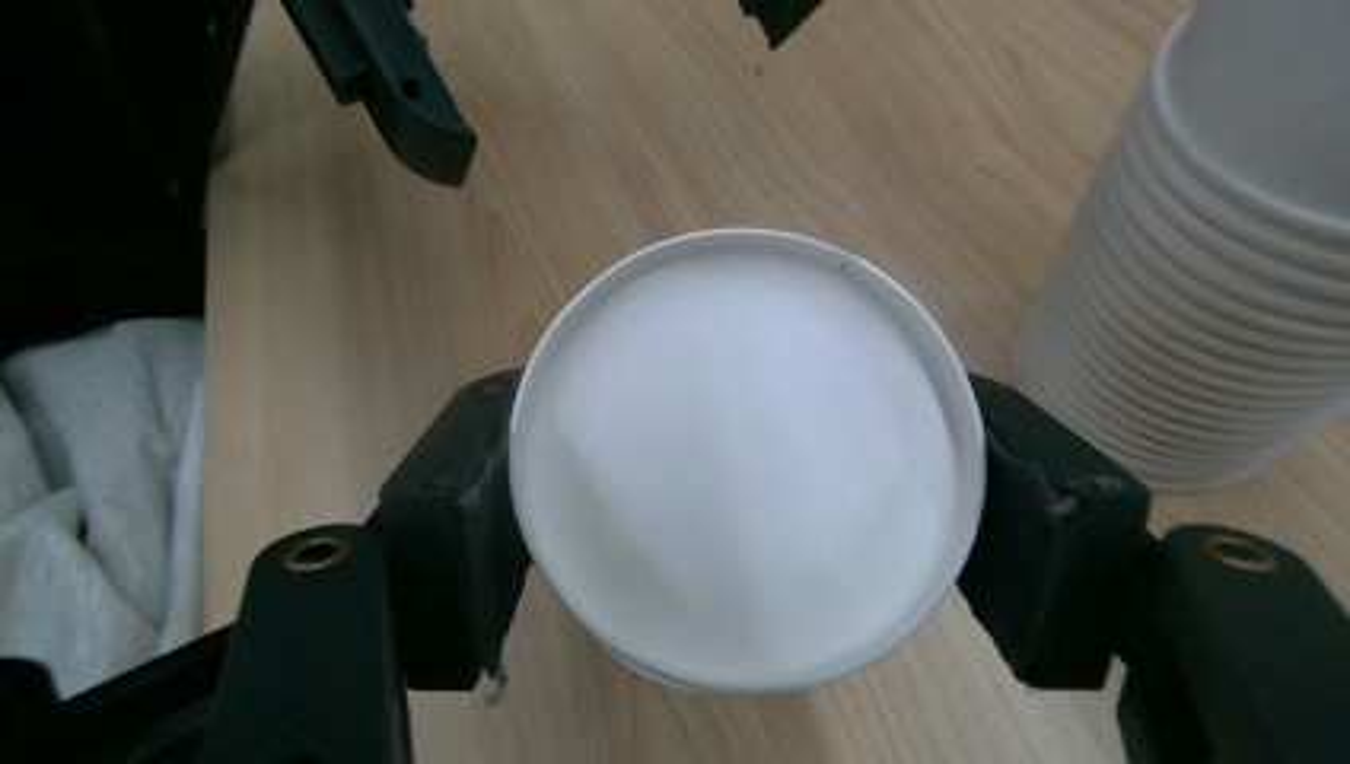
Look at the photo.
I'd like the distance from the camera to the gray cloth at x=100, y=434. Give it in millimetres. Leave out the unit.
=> 254
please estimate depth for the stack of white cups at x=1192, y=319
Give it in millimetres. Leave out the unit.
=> 136
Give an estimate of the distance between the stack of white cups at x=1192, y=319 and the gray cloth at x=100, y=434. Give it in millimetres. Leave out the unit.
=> 337
